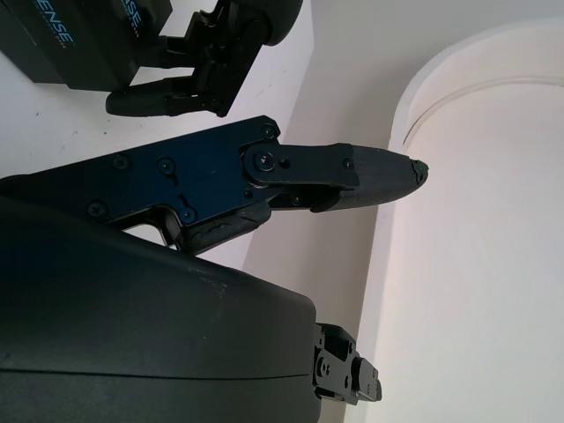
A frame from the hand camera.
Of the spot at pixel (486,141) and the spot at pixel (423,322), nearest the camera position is the spot at pixel (423,322).
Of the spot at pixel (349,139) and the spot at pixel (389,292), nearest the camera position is the spot at pixel (389,292).
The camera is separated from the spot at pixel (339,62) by 1276 mm.
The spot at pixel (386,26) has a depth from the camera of 1273 mm.
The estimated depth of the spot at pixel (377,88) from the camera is 1197 mm.
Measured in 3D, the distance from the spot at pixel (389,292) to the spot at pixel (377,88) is 700 mm.
